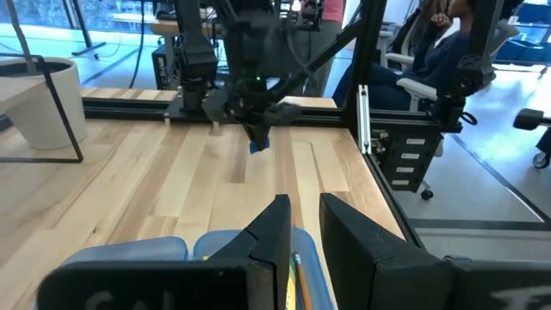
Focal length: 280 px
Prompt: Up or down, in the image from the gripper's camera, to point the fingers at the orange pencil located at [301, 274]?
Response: Down

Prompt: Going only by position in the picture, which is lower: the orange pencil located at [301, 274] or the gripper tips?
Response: The orange pencil located at [301, 274]

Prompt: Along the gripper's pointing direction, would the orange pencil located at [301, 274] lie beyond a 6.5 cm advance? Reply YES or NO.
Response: YES

